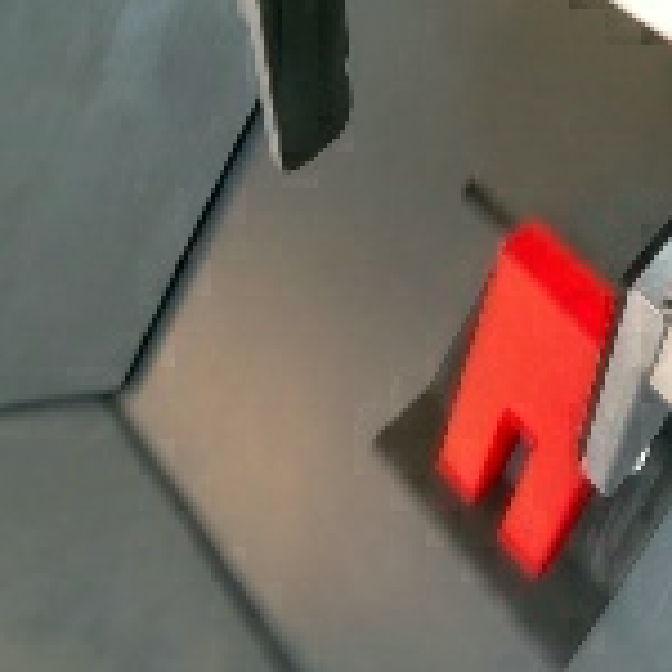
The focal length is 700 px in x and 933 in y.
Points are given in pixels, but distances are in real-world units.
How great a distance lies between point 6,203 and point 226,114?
13.5 centimetres

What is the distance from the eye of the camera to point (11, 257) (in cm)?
44.6

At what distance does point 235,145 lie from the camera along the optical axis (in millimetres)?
446

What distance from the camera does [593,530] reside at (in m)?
0.311

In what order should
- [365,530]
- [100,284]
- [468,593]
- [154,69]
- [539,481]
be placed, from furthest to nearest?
[100,284] → [154,69] → [365,530] → [468,593] → [539,481]

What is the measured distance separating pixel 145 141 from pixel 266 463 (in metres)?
0.159

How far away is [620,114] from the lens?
0.327 m

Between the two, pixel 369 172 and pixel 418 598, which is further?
pixel 369 172

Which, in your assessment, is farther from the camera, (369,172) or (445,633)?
(369,172)

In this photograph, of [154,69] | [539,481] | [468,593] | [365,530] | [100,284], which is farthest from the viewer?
[100,284]

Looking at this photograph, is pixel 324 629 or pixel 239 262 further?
pixel 239 262

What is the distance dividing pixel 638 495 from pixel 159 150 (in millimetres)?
306

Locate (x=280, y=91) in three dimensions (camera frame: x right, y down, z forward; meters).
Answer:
(-0.012, -0.039, 0.155)

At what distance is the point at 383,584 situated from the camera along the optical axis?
37.2 cm

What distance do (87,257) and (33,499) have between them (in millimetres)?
116

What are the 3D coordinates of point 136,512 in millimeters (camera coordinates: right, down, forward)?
(-121, 82, 439)

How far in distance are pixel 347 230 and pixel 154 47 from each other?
0.135 metres

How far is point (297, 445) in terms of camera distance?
40.6 cm

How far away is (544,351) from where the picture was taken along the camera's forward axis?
26.2cm

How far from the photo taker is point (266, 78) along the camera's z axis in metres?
0.153

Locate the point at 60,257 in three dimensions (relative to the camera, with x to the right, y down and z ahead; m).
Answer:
(-0.166, -0.035, 0.447)

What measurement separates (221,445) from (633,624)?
0.249 m

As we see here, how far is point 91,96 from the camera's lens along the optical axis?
424 millimetres
